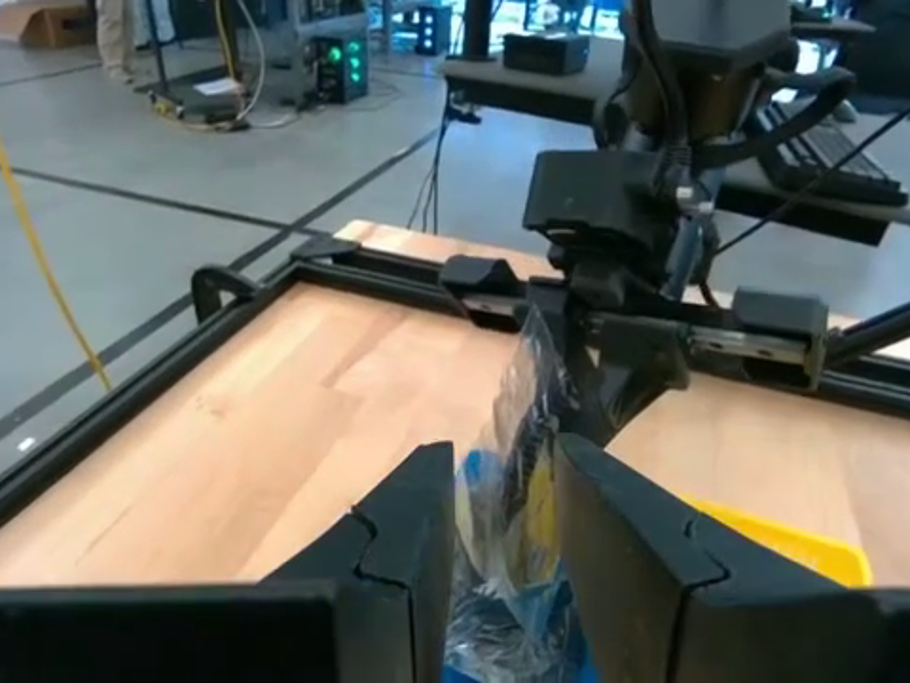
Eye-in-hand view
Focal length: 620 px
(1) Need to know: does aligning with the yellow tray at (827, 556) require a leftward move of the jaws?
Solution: No.
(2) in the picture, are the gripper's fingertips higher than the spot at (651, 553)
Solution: Yes.
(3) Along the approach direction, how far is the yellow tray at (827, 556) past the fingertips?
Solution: About 18.3 cm.
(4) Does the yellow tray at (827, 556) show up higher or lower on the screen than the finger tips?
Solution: Lower.
